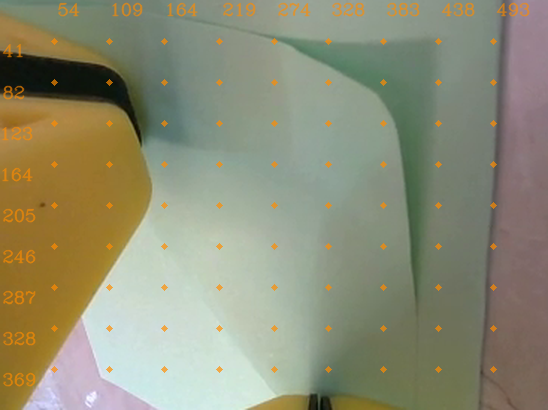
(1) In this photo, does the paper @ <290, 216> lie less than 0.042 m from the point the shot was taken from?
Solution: No
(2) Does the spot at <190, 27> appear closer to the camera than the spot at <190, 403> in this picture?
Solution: Yes
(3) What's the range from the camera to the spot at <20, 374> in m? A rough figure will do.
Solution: 0.07
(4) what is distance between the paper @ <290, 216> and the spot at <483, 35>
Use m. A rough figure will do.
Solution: 0.04
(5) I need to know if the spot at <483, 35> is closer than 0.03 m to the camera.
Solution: No
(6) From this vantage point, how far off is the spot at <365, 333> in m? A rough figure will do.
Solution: 0.08
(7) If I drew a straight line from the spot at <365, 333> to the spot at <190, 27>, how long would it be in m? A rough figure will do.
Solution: 0.05
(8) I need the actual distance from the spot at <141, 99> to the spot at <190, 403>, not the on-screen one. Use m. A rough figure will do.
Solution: 0.07
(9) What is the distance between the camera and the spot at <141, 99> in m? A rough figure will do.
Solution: 0.09
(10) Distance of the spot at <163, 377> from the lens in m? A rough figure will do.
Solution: 0.13
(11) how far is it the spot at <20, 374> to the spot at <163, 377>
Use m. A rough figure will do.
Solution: 0.06
